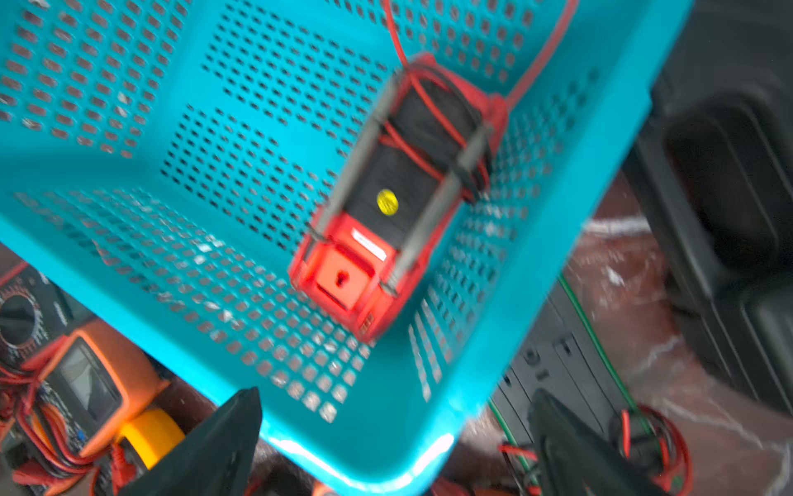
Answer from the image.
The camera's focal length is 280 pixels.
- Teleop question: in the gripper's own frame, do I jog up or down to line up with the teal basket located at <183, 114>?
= up
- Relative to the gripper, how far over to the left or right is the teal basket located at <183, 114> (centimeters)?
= 19.5 left
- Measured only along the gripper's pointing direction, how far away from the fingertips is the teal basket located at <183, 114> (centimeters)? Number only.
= 21.9
